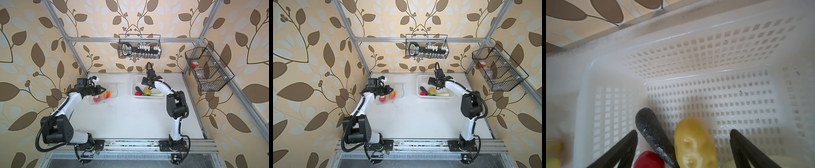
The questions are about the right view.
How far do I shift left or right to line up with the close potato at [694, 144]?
18 millimeters to the right
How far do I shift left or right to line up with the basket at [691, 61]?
16 millimeters to the right
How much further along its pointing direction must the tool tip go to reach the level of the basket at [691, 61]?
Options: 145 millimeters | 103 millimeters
103 millimeters
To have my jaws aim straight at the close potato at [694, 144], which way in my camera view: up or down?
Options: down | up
down
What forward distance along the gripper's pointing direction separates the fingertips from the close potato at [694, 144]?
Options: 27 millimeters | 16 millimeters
27 millimeters
